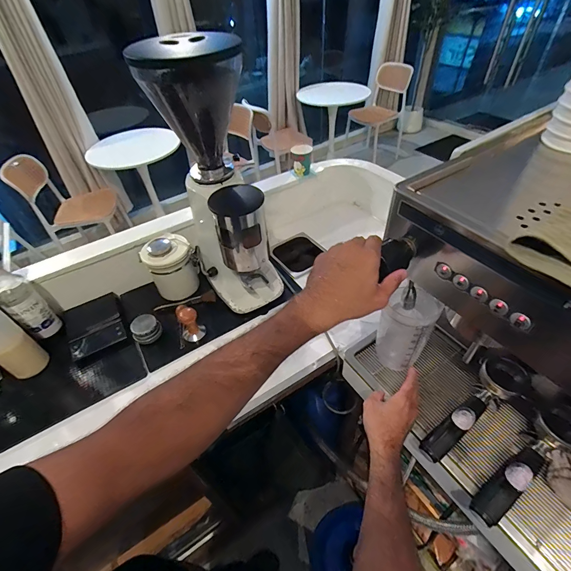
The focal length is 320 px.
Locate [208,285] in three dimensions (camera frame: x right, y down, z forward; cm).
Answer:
(-20.9, 0.1, 87.2)

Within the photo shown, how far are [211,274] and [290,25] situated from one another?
79.65 inches

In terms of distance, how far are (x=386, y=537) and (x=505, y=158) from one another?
1.959ft

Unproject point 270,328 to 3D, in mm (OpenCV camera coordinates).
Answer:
(-15, 45, 337)

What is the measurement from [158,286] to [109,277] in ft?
0.407

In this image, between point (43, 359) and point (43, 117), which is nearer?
point (43, 359)

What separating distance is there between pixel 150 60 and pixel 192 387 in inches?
21.81

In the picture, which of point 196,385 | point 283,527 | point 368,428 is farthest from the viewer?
point 283,527

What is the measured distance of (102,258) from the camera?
0.804m

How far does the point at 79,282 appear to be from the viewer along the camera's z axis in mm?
804

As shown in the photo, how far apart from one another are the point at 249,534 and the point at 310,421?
1.590ft

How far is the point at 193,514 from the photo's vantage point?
90.3 centimetres

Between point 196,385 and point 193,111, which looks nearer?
point 196,385

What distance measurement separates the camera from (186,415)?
30.6 cm

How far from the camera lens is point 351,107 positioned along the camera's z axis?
2576 millimetres

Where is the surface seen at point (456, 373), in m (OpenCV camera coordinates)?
(0.321, 0.164, 0.605)

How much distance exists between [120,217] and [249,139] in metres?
0.993

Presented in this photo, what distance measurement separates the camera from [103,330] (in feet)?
2.568

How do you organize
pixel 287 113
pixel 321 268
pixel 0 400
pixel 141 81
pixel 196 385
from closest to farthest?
pixel 196 385 → pixel 321 268 → pixel 141 81 → pixel 0 400 → pixel 287 113

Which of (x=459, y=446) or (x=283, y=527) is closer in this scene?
(x=459, y=446)

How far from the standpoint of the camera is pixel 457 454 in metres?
0.533

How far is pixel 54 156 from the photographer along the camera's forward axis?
6.495 feet

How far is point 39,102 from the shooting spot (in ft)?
6.222
